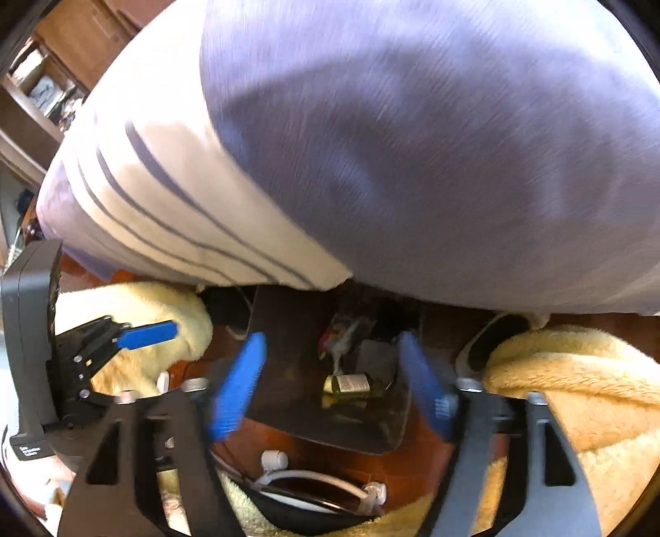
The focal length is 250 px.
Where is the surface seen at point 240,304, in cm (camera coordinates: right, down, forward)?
(-19.4, 7.1, 52.6)

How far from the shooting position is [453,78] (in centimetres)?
4.3

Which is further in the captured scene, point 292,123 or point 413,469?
point 413,469

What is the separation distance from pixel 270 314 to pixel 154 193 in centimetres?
24.5

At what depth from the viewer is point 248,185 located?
96 mm

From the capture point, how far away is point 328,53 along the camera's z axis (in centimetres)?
4.8

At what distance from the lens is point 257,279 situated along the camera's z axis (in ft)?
0.904

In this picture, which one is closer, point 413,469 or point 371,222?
point 371,222

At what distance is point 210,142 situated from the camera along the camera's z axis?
2.91 inches

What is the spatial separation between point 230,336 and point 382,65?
1.926ft

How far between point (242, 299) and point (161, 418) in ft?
1.611

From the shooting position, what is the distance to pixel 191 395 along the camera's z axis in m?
0.073

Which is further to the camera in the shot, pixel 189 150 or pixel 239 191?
pixel 239 191

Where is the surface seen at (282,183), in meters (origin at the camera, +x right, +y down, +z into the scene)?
(-0.018, -0.033, 0.090)

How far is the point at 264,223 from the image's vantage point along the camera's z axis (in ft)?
0.427

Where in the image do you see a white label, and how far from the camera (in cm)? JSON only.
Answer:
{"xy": [351, 384], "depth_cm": 40.5}

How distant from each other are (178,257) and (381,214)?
20.2cm

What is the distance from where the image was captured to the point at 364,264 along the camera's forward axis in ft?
0.567
